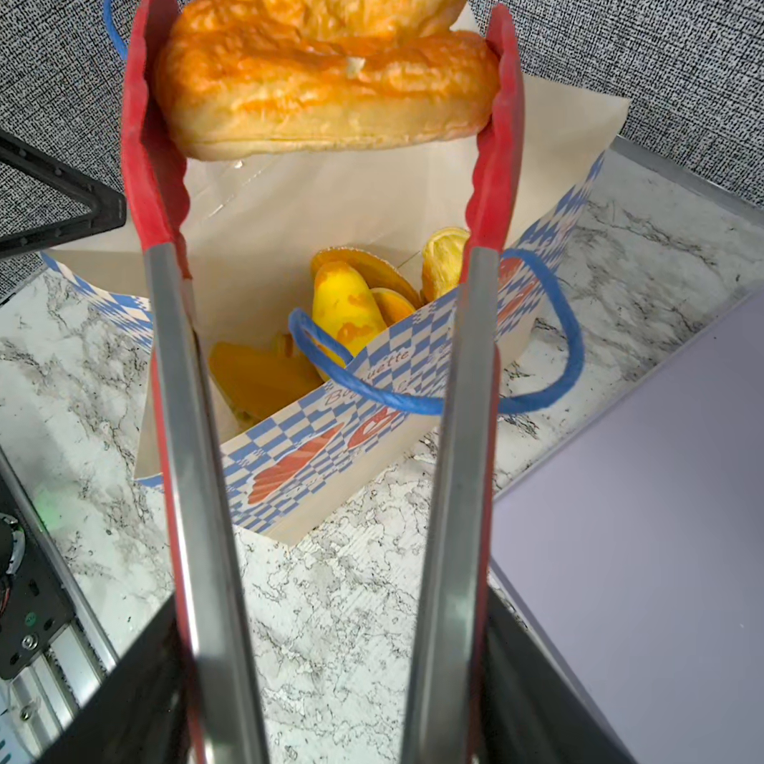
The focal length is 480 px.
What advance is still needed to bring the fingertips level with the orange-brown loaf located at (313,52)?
approx. 2.6 in
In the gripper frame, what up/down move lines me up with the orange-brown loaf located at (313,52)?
up 3.7 in
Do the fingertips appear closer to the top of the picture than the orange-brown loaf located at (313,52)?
no
